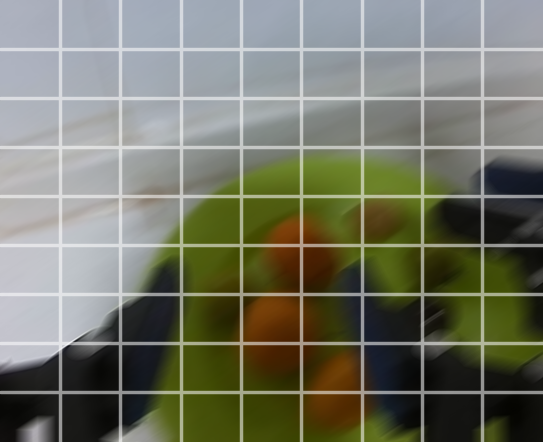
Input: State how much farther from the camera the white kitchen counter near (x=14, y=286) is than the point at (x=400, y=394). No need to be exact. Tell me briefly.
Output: 14cm farther.
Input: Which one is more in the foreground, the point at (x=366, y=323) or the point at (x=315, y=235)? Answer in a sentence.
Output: Pretty sure it's the point at (x=366, y=323).
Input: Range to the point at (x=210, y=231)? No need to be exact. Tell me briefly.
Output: Around 22cm.
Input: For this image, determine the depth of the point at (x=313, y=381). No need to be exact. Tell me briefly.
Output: Estimated at 16cm.
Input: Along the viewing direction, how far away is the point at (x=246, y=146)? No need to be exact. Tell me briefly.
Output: 26cm.
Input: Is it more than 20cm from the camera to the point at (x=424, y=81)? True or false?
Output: true
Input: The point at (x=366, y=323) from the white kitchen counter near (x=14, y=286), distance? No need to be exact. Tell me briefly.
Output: About 23cm apart.
